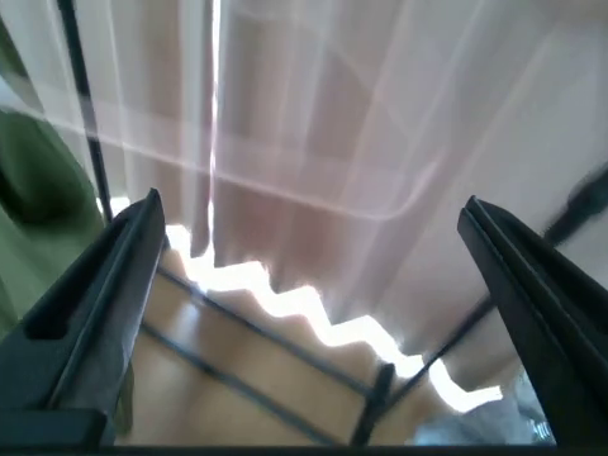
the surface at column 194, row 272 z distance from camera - 43.0in
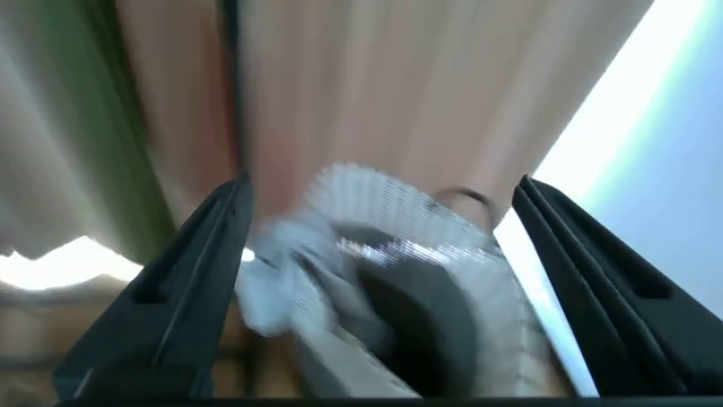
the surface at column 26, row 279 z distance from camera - 33.8in
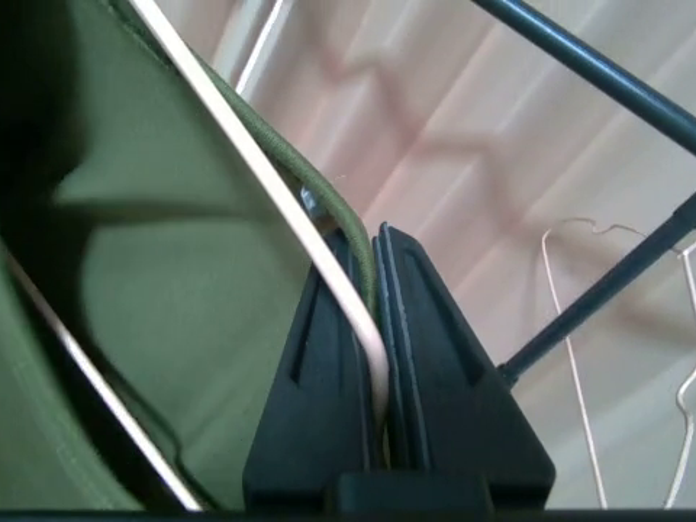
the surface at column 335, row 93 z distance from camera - 27.2in
